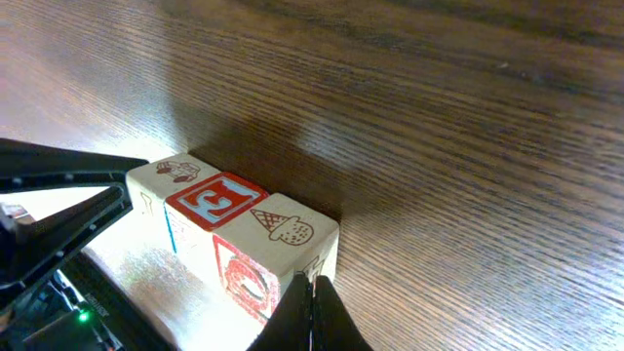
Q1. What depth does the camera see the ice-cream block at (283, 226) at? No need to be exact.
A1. About 4 inches

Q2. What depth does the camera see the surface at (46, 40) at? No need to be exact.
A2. About 8 inches

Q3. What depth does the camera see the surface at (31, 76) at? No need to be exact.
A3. About 10 inches

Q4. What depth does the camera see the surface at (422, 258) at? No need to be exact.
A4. About 4 inches

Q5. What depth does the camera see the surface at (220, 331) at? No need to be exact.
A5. About 9 inches

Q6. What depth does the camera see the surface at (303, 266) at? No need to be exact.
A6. About 4 inches

